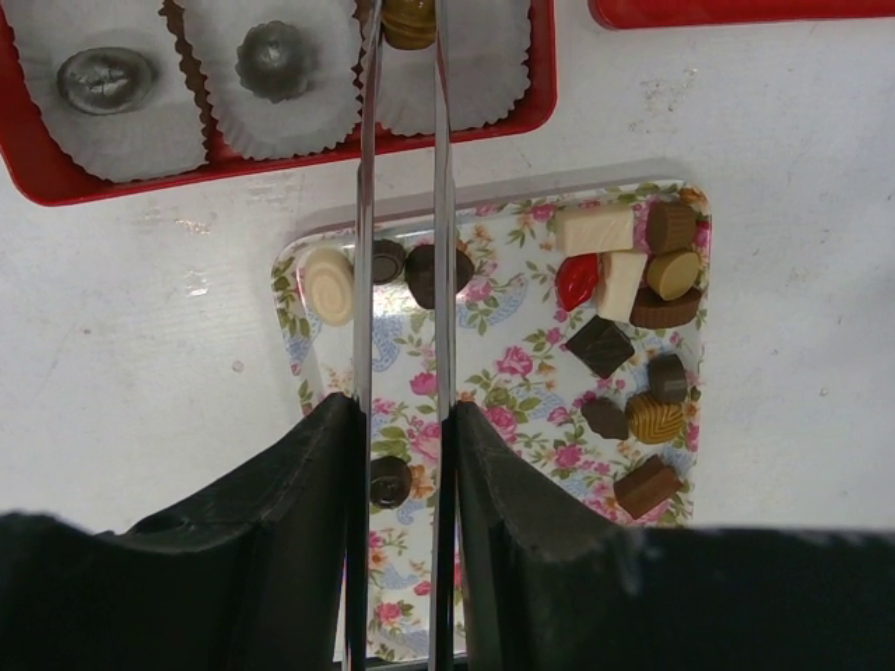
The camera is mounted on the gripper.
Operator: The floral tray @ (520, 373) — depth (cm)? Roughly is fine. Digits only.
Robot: 33
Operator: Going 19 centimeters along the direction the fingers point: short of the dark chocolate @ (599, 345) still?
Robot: No.
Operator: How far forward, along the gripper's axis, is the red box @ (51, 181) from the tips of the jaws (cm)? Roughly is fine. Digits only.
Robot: 11
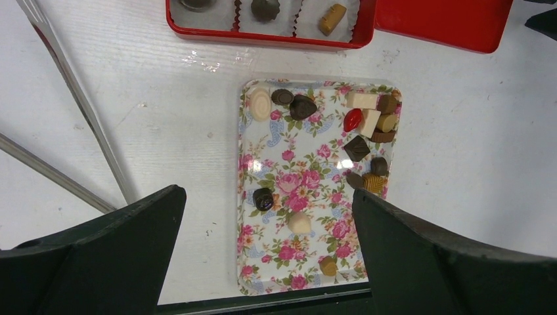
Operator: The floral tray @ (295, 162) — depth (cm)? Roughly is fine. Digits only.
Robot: 37
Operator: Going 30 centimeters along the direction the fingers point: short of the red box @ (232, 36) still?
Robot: No.
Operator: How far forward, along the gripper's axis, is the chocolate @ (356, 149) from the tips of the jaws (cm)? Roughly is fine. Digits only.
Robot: 17
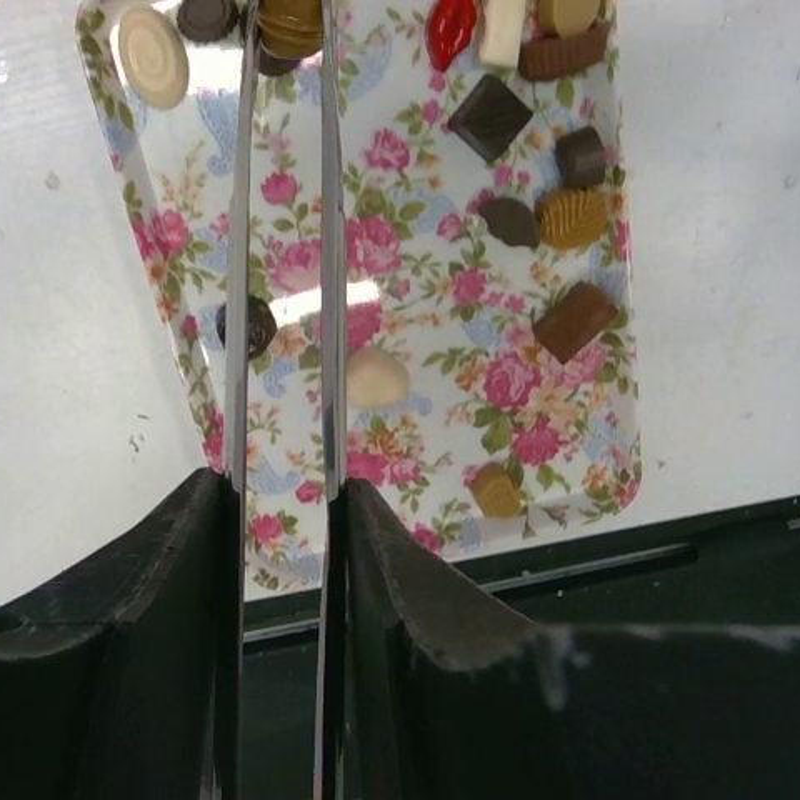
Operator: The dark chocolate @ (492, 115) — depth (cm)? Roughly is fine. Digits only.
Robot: 30
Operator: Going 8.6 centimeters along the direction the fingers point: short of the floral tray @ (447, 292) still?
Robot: Yes.
